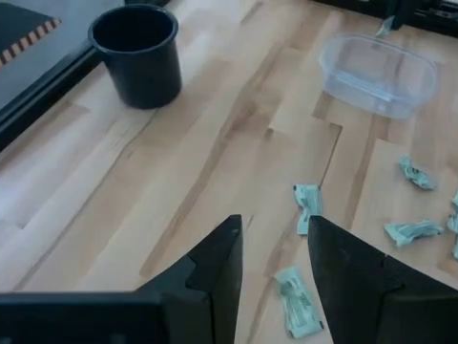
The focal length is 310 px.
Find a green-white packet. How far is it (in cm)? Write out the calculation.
Position in the image: (304, 324)
Endpoints: (283, 307), (311, 296)
Apparent size = sqrt((311 - 283)^2 + (307 - 296)^2) = 30 px
Real size: about 2.7 cm
Depth = focal length * real size / apparent size = 310 * 2.7 / 30 = 27.9 cm
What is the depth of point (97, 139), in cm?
37.6
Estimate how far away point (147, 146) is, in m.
0.373
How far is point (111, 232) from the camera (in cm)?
31.2
